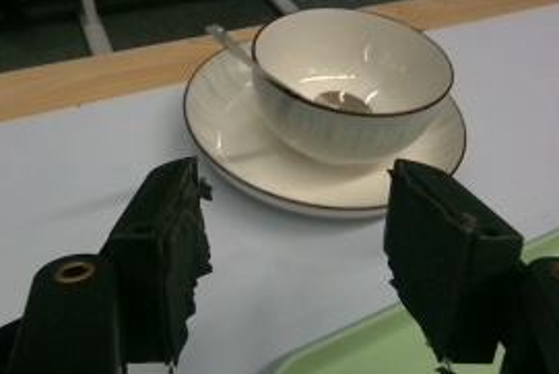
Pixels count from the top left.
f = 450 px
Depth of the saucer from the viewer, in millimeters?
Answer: 272
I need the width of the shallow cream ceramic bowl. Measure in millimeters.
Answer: 106
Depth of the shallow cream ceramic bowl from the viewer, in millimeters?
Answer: 295
